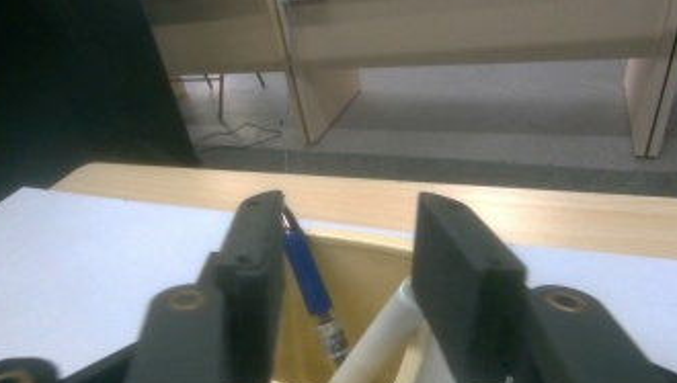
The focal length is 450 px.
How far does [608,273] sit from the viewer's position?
0.999 feet

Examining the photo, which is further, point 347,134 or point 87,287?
point 347,134

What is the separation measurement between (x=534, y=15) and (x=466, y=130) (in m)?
0.545

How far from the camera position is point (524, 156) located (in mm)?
1609

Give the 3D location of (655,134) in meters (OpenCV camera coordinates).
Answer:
(0.987, -0.179, 1.454)

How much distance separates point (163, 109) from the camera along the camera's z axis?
1.347 metres

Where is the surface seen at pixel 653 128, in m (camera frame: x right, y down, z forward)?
(0.974, -0.197, 1.445)

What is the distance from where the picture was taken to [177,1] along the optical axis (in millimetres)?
1662

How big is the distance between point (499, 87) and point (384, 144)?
26.04 inches

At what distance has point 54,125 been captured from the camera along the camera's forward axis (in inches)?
40.53

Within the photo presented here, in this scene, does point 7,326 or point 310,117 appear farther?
point 310,117

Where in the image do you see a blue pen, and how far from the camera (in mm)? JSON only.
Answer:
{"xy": [310, 289], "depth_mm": 198}

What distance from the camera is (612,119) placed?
1710 millimetres

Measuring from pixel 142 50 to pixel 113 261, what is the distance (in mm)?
1041

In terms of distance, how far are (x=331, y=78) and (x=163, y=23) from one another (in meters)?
0.728

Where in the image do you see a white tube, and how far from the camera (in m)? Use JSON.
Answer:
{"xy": [376, 345], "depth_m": 0.160}

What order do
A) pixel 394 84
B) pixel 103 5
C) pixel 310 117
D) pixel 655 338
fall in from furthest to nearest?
pixel 394 84 > pixel 310 117 > pixel 103 5 > pixel 655 338

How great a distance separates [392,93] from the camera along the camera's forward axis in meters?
2.217

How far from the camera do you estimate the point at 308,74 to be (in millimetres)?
1770
